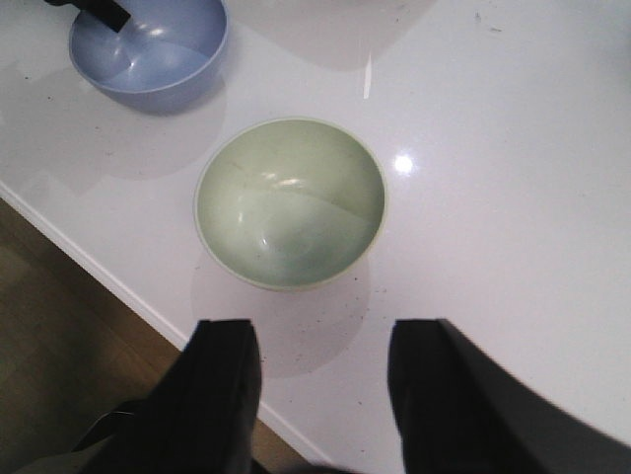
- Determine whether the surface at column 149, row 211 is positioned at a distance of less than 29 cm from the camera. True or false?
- false
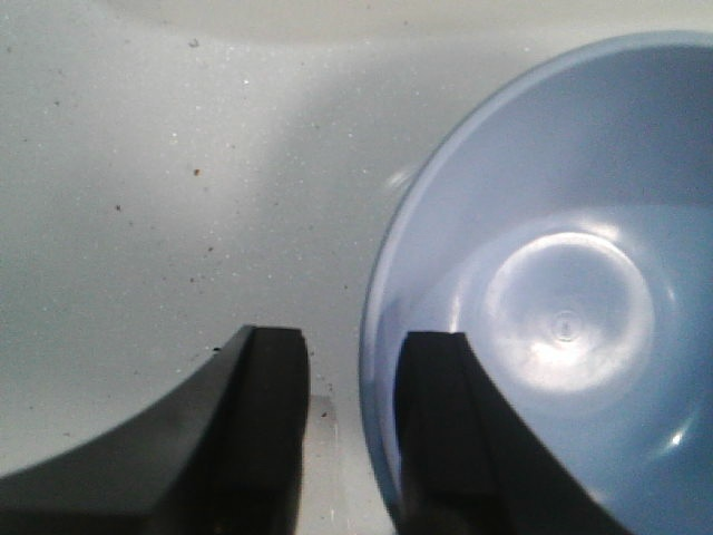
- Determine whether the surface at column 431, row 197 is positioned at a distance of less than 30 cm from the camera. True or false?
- true
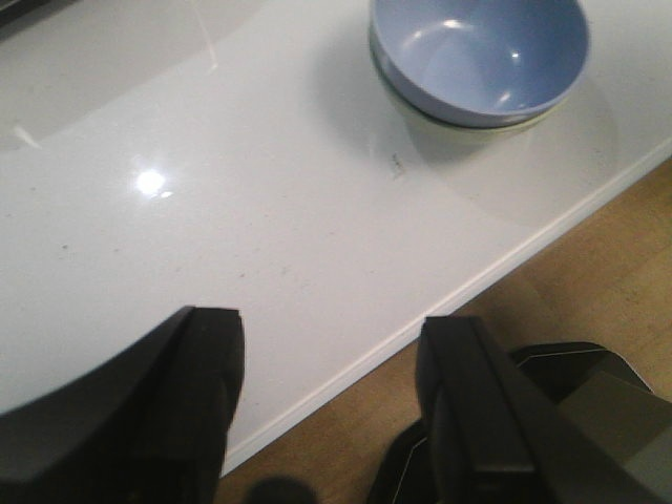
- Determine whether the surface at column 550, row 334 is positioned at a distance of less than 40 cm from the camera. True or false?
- false
